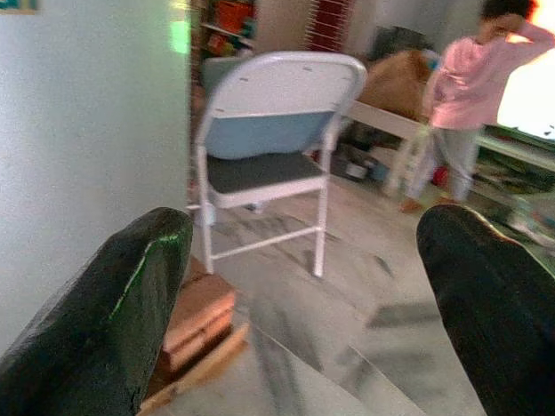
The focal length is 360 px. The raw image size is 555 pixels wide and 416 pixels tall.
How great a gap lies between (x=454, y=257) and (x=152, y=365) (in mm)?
72

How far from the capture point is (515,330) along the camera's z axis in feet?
0.210

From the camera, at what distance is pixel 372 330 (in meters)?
1.100

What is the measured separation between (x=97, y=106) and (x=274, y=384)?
75.4 centimetres

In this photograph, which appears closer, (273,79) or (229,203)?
(273,79)

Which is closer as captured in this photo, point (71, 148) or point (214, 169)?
point (71, 148)

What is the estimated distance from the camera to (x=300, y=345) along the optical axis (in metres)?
1.015

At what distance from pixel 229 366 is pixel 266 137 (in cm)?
61.2

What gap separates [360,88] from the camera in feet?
3.101

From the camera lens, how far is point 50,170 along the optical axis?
1.582 feet

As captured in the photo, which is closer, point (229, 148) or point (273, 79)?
point (273, 79)

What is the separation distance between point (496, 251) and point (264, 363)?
0.969 m

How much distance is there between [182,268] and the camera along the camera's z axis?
96 millimetres

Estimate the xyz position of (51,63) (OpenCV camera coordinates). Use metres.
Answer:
(-0.272, -0.174, 0.429)

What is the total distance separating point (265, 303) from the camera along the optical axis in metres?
1.120

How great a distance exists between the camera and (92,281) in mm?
64

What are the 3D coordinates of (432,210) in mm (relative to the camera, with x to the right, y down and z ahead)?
(42, 1, 97)
